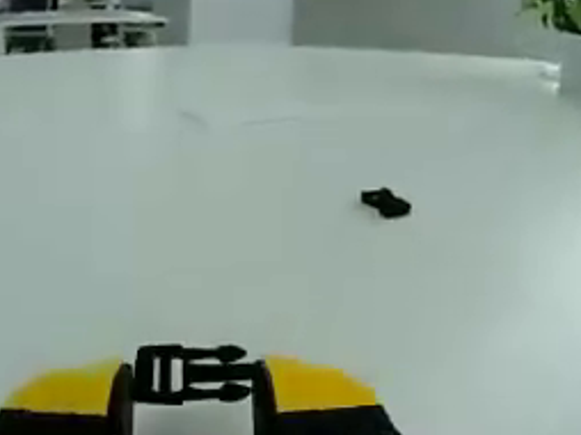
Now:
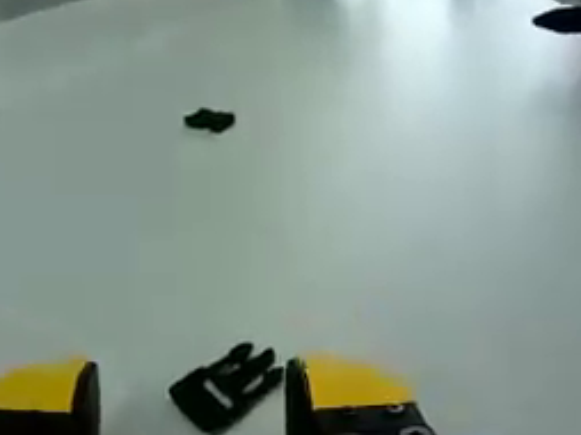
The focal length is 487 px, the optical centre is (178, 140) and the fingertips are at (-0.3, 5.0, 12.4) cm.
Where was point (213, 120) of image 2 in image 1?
[388, 203]
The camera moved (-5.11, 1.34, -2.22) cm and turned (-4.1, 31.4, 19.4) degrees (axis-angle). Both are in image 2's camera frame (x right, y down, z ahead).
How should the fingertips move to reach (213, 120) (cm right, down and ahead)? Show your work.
Same point in image 1: (388, 203)
Lens distortion: too large to triangulate
Depth by eye ≈ 31.1 cm
Right of the camera = (x - centre x) · depth / focal length = (213 - 178) · 31.1 / 487 = 2.2 cm
Down from the camera = (y - centre y) · depth / focal length = (120 - 140) · 31.1 / 487 = -1.3 cm
Offset = (right, down, depth) - fingertips = (2.2, -1.3, 31.1) - (-0.3, 5.0, 12.4) = (2.5, -6.3, 18.7) cm
Is that point where the fingertips would close? no
